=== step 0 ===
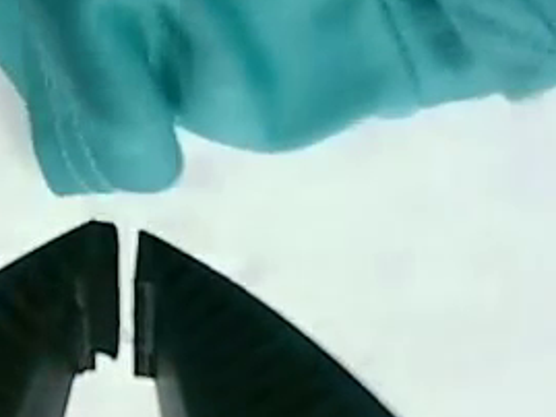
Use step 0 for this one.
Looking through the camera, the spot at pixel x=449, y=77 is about 14.5cm away.
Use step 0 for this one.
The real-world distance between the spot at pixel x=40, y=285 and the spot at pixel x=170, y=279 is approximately 1.7cm.
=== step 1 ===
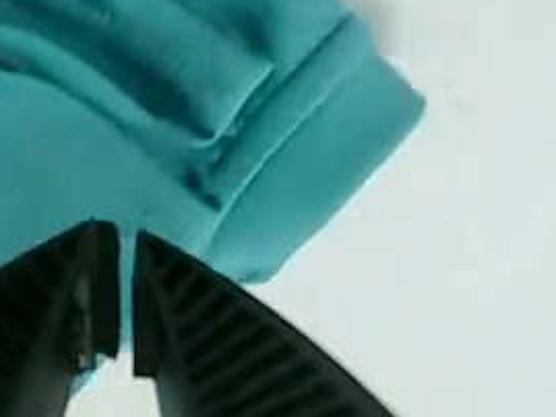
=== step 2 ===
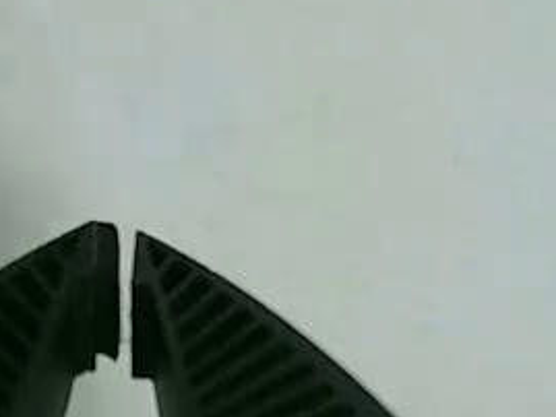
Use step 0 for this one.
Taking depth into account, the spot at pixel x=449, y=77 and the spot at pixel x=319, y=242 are 4.6cm apart.
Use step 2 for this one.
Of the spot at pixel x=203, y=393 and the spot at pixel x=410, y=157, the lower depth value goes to the spot at pixel x=203, y=393.
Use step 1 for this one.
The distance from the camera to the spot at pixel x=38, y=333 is 10.7cm.
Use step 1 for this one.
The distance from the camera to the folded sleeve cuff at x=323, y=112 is 19.8cm.
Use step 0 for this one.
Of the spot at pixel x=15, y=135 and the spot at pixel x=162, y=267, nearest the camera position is the spot at pixel x=162, y=267.
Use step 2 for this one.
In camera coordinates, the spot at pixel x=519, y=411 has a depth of 19.9cm.
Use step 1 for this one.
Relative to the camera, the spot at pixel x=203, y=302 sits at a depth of 11.7cm.
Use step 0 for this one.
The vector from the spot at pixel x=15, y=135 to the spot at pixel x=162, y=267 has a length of 5.3cm.
